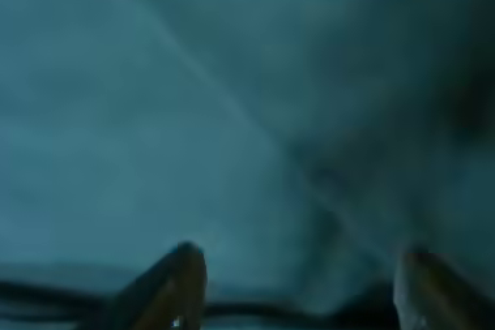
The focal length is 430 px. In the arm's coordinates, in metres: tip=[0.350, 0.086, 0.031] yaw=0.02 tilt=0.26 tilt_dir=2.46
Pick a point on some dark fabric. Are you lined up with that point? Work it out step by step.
Dark fabric: pixel (276, 73)
Going straight down, the gripper lands at: (325, 188)
Offset right in the image ≈ -0.015 m
Offset up in the image ≈ 0.036 m
Image right, in the arm's axes = (cos(yaw), sin(yaw)) = (cos(0.02), sin(0.02)) = (1.000, 0.020)
Image up, in the arm's axes = (-sin(yaw), cos(yaw)) = (-0.020, 1.000)
Move = offset right × image right + offset up × image up = -0.015 × (1.000, 0.020) + 0.036 × (-0.020, 1.000) = (-0.016, 0.036) m
New position = tip + move = (0.350, 0.086) + (-0.016, 0.036) = (0.334, 0.122) m
Distance to move = √((-0.016)² + 0.036²) = 0.039 m
Lined up (within 0.02 m)? 0.039 ≥ 0.02, so no
